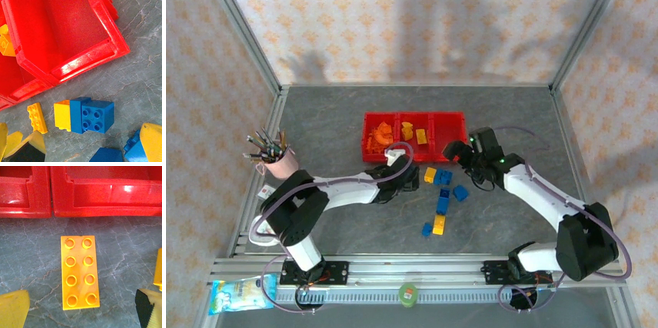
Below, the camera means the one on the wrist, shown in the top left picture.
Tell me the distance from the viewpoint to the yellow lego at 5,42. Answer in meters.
0.250 meters.
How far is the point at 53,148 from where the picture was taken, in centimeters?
26.4 centimeters.
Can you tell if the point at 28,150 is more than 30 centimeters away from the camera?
No.
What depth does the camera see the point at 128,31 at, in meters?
0.175 meters.
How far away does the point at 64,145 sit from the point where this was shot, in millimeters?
248 millimeters.
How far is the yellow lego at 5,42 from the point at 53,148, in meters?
0.233 meters.
